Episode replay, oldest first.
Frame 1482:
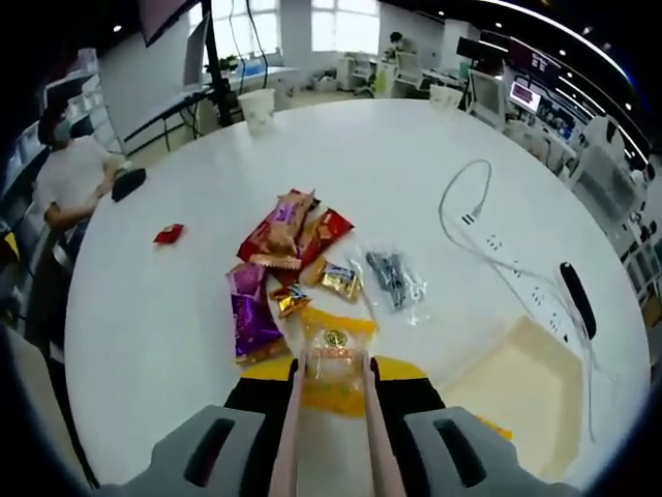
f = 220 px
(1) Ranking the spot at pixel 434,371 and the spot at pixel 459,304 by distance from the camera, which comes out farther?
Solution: The spot at pixel 459,304
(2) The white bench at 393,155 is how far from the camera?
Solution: 303 millimetres
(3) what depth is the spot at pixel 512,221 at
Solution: 228 millimetres
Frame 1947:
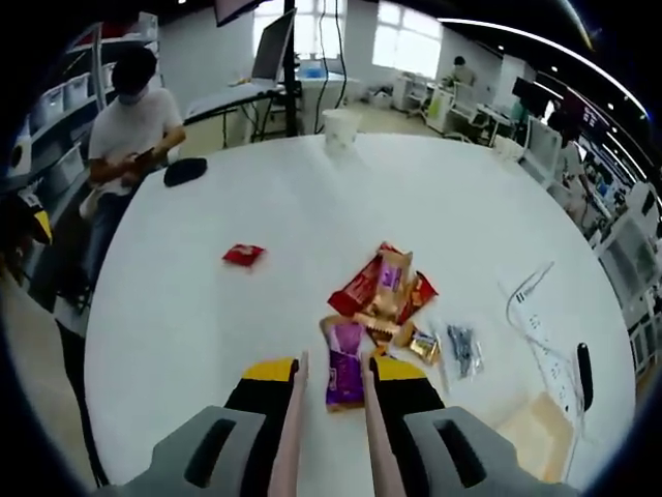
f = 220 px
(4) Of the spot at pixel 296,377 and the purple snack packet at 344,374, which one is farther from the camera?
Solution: The purple snack packet at 344,374
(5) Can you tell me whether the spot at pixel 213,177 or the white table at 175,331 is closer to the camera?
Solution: The white table at 175,331
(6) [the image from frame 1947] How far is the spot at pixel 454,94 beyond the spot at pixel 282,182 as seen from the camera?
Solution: 1896 millimetres
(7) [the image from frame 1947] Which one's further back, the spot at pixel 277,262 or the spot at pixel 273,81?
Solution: The spot at pixel 273,81
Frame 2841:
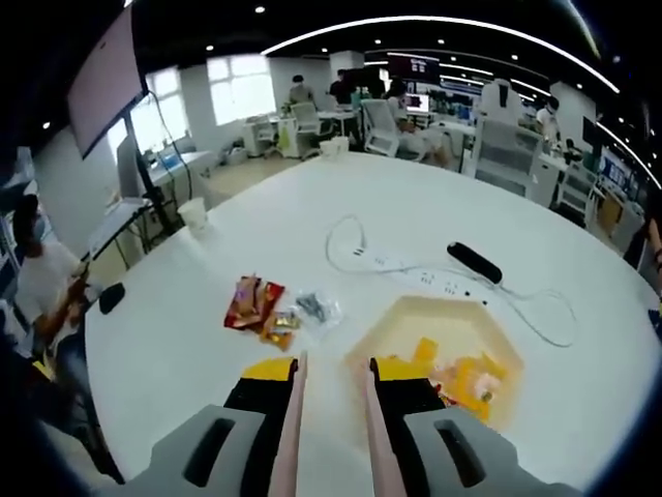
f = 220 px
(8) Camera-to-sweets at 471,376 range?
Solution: 186 millimetres
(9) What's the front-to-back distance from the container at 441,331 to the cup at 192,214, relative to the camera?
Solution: 193 millimetres
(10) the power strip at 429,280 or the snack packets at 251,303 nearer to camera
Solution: The snack packets
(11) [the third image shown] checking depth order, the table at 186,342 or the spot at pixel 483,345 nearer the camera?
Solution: The spot at pixel 483,345
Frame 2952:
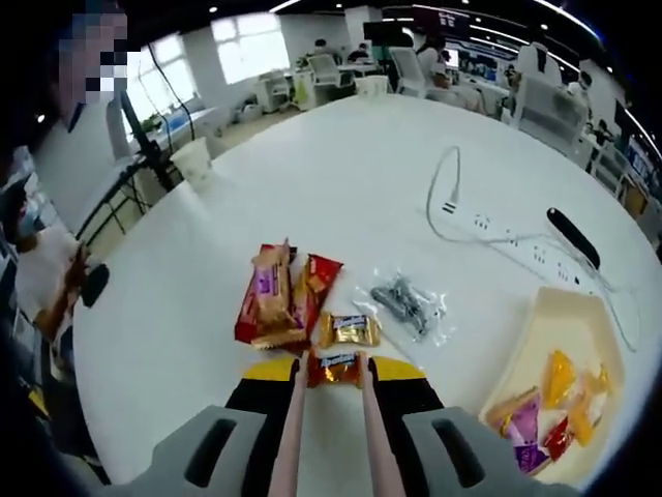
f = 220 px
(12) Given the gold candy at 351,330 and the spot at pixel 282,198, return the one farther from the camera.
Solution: The spot at pixel 282,198
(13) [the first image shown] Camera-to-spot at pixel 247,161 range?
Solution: 298 millimetres
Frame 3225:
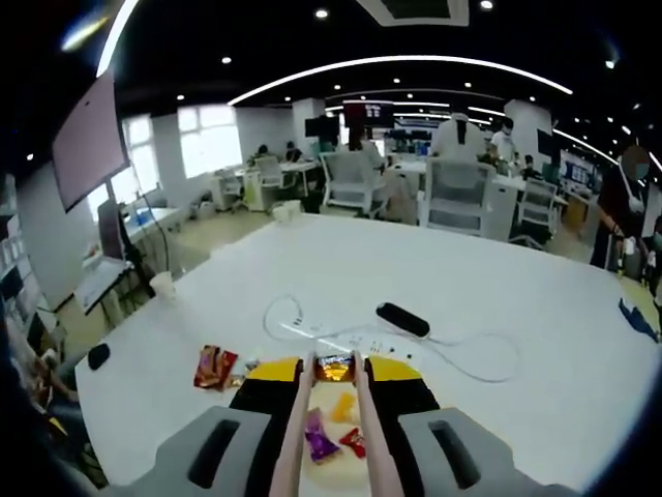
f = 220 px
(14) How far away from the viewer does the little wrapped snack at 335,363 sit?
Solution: 111 millimetres
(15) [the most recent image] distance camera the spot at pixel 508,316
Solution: 366 millimetres
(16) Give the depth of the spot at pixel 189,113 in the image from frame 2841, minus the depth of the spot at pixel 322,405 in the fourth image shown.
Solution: 2816 millimetres
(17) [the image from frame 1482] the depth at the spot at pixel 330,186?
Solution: 252 millimetres
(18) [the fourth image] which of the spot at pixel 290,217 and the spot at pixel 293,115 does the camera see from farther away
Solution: The spot at pixel 293,115
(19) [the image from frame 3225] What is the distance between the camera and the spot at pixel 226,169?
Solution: 4075 millimetres
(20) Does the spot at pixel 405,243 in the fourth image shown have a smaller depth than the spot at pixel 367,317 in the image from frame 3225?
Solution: Yes
